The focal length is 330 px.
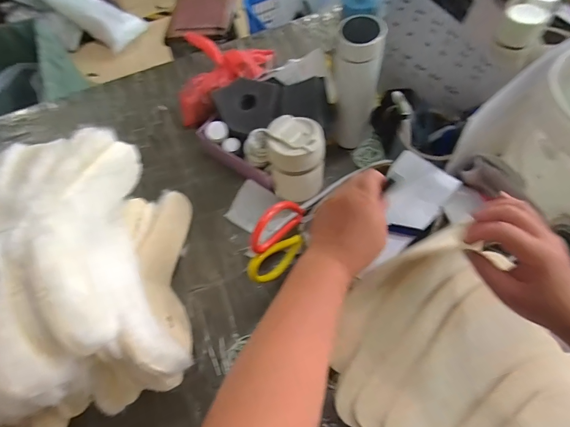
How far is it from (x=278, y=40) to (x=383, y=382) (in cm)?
77.4

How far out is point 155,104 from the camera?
72.9 cm

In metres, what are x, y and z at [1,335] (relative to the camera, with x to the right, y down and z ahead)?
(-0.210, 0.090, 0.243)

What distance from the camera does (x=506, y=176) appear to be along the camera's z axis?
469 mm

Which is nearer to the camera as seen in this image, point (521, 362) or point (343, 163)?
point (521, 362)

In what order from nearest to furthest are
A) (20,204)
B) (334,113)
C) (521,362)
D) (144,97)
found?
(20,204)
(521,362)
(334,113)
(144,97)

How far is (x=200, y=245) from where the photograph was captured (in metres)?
0.554

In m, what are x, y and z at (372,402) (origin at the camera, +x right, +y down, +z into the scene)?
(0.103, 0.224, 0.388)

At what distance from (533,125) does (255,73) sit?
502mm

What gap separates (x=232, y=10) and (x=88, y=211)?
4.071ft

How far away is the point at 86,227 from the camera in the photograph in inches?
13.66

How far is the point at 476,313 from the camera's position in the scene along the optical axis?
42.3cm

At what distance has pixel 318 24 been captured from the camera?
2.610 ft

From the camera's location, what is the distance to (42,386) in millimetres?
256

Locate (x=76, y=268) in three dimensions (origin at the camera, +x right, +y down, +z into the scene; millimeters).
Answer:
(-180, 47, 284)

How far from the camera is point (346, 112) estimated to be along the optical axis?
55.5 centimetres

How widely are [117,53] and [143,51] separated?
154 mm

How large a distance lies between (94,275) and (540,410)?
0.530 meters

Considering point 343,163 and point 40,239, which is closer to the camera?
point 40,239

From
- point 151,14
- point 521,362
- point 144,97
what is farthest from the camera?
point 151,14

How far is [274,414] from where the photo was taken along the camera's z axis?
251 millimetres

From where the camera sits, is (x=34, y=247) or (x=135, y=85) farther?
(x=135, y=85)

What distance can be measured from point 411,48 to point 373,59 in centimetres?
13.5
